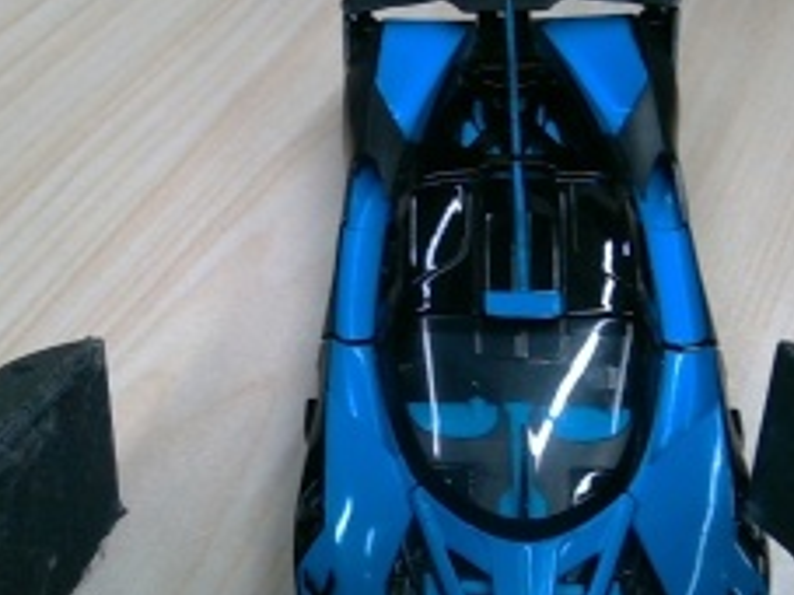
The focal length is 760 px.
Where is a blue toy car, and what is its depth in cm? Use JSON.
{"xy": [533, 572], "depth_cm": 10.7}
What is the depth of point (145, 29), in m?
0.212
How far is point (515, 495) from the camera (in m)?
0.113
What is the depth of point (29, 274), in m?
0.172
